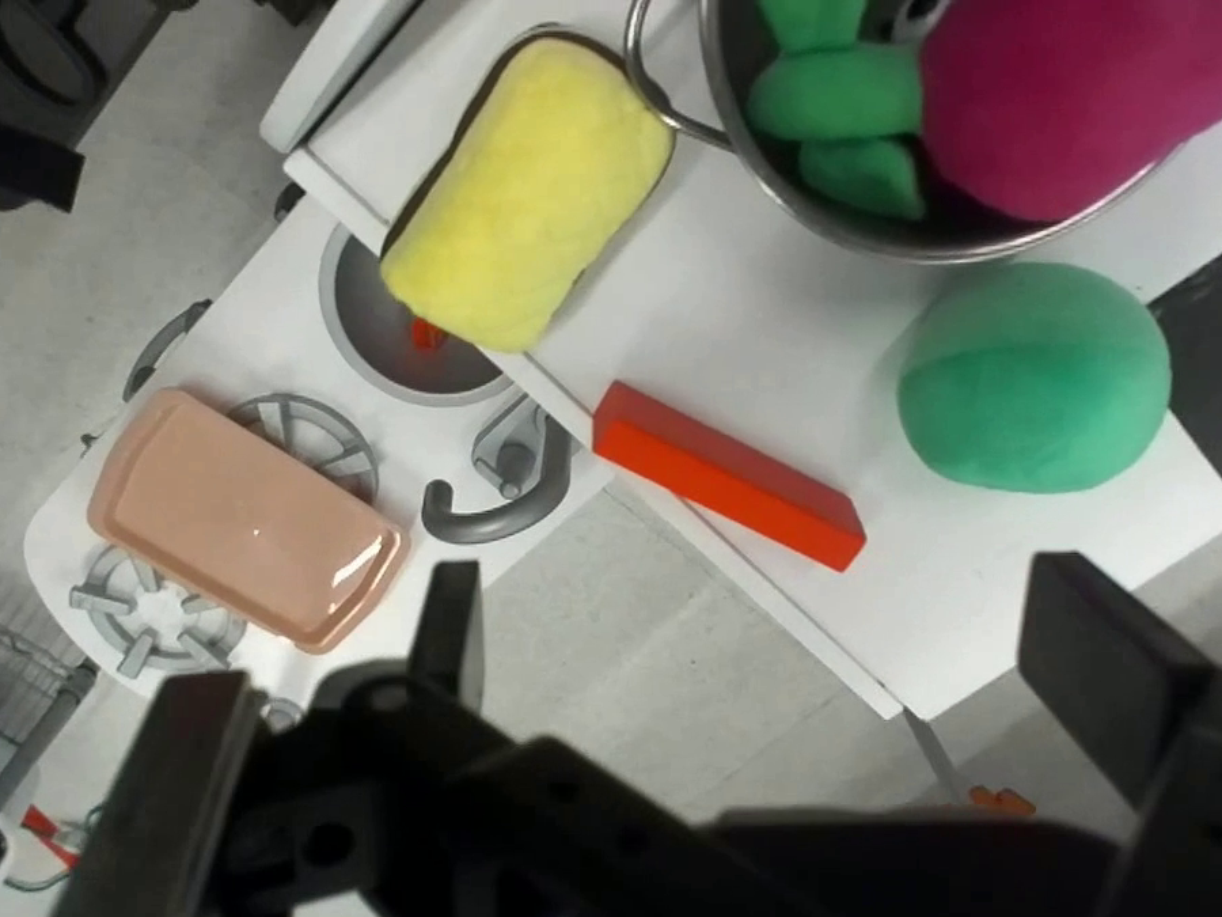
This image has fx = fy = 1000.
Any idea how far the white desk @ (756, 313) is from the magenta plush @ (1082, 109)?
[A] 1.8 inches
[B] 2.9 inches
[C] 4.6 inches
[C] 4.6 inches
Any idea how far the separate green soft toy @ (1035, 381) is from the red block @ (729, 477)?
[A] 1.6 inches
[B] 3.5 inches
[B] 3.5 inches
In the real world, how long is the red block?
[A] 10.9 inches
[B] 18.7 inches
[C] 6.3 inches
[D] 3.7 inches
[D] 3.7 inches
